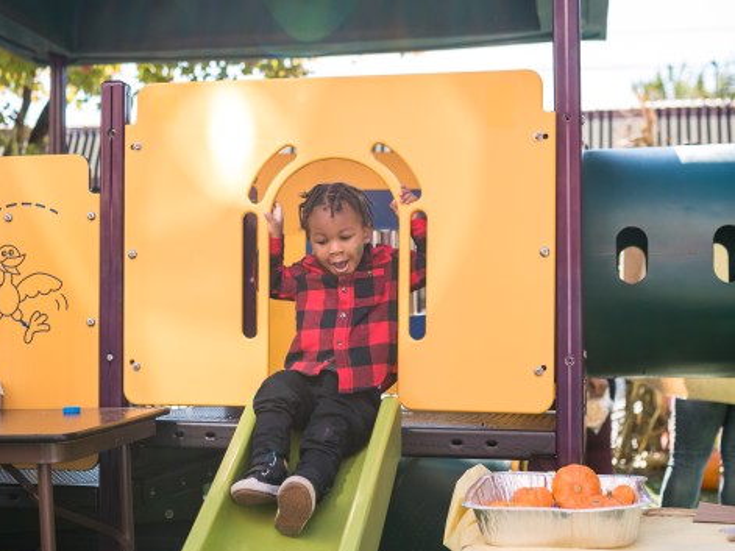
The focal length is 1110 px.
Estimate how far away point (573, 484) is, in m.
2.867
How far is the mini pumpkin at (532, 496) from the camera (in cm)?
289.1
